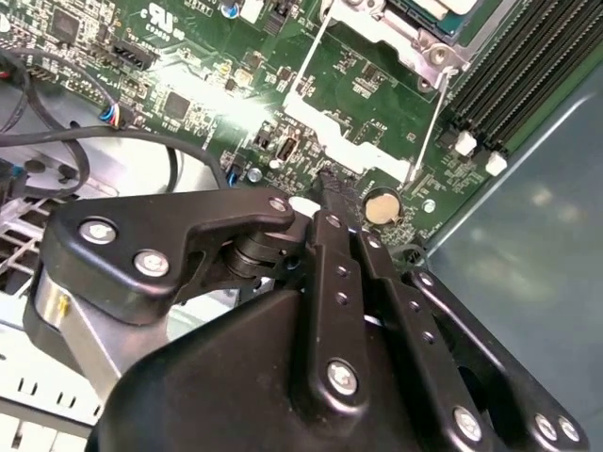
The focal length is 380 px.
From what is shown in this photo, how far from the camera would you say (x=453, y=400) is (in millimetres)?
69

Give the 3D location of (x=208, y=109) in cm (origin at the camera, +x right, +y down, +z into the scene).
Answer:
(-4.6, -5.8, 19.0)

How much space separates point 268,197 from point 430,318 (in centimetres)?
5.8

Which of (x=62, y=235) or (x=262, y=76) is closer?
(x=62, y=235)

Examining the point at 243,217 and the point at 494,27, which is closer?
the point at 243,217

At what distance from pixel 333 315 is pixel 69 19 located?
0.184 meters

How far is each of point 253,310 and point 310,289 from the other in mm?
14

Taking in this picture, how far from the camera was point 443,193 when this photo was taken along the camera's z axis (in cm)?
21.1

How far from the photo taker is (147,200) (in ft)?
0.283

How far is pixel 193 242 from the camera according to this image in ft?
0.284

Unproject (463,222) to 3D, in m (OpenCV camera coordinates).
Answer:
(0.093, -0.001, 0.211)

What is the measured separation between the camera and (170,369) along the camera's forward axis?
0.187ft

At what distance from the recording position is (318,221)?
0.120m

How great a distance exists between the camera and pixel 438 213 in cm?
21.8

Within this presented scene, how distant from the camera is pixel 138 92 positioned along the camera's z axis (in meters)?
0.186

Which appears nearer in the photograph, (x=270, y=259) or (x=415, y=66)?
(x=270, y=259)

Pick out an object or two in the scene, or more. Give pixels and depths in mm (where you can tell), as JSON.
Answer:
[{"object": "coin battery", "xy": [379, 208], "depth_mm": 211}, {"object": "thin wire lever", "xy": [432, 121]}, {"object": "silver cpu cover", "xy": [415, 42], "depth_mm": 165}]
